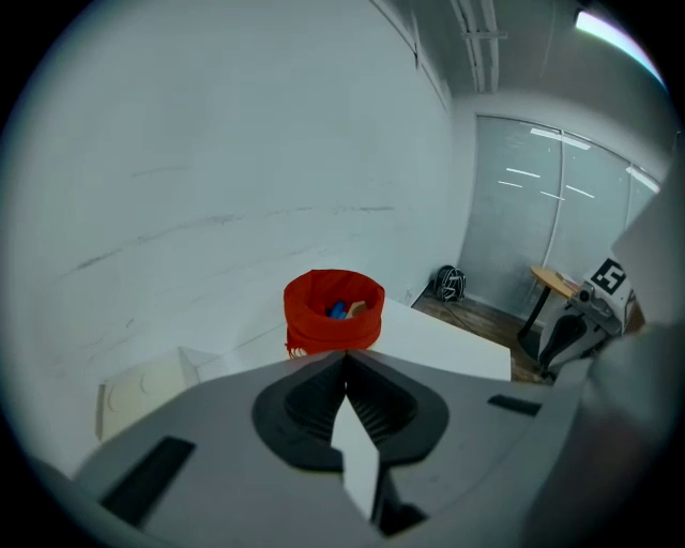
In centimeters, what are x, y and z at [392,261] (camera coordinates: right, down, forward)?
(26.7, -6.5, 90.0)

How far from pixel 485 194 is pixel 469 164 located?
0.415m

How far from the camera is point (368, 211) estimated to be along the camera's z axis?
1.949ft

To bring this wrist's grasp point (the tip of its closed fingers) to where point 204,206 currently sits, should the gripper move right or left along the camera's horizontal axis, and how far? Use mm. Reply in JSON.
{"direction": "left", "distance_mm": 257}

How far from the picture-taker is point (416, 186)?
0.871m

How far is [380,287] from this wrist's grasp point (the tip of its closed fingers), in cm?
19.9

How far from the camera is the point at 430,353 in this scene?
360 mm

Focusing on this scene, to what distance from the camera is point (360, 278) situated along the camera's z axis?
33.9 cm

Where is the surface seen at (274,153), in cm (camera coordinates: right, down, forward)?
(-15.1, -25.4, 27.9)

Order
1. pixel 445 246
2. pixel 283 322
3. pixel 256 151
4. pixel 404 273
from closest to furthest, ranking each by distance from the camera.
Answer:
pixel 256 151 < pixel 283 322 < pixel 404 273 < pixel 445 246

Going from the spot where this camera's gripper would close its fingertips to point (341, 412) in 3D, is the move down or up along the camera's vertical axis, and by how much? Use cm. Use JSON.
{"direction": "down", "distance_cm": 20.5}

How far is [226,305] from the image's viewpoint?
0.301m

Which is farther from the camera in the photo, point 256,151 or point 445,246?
point 445,246

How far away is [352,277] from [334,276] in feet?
0.135

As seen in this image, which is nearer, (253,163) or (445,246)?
(253,163)

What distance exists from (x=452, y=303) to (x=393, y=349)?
6.444ft

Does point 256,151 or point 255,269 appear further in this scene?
point 255,269

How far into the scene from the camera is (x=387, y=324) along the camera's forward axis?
461 millimetres

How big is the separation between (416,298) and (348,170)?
1.693m

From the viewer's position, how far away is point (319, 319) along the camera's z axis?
21.6cm

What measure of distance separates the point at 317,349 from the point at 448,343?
0.377 m

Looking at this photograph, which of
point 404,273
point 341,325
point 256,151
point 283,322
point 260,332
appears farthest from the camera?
point 404,273

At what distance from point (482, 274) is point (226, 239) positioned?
2.595 meters

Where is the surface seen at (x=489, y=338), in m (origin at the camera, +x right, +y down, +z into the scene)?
(1.515, 0.693, 1.291)

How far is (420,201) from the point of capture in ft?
3.203

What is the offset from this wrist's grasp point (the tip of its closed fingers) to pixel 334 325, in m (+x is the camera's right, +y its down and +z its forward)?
(-0.023, 0.018, 0.100)

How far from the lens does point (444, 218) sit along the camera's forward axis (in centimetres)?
174.7
